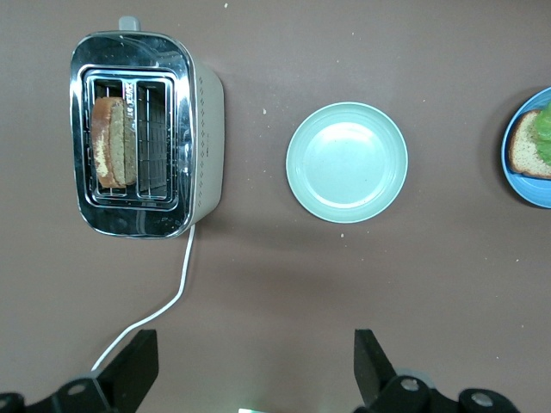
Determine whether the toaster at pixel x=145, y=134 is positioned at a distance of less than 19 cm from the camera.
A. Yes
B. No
B
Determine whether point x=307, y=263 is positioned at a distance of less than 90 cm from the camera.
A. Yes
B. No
A
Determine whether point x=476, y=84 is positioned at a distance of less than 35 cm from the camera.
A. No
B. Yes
A
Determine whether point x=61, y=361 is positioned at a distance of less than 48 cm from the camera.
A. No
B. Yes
A
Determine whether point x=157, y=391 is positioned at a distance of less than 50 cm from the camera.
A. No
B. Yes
A
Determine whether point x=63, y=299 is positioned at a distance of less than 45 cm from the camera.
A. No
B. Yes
A
